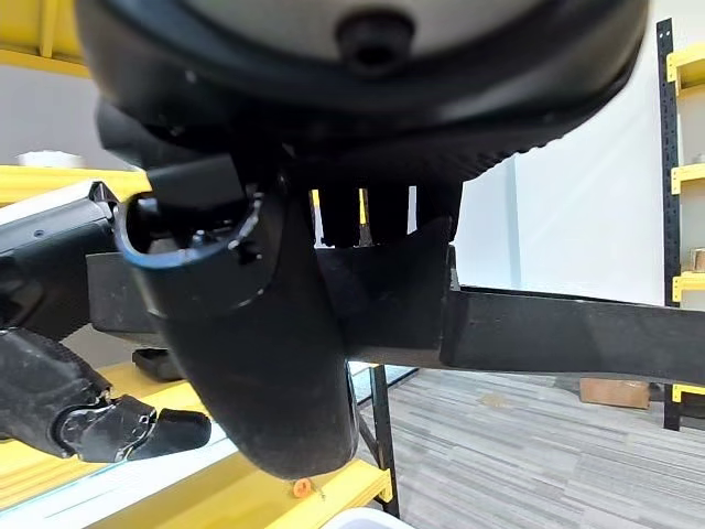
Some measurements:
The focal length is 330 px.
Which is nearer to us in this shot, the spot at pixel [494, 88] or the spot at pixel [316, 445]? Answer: The spot at pixel [494, 88]
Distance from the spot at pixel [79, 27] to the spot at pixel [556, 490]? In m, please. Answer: Approximately 1.423 m
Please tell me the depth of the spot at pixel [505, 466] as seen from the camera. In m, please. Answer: Approximately 1.207 m
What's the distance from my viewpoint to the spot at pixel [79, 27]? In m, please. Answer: Approximately 0.046 m
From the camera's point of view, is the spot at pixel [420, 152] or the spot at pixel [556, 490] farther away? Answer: The spot at pixel [556, 490]
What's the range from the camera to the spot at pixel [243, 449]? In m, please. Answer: Approximately 0.090 m
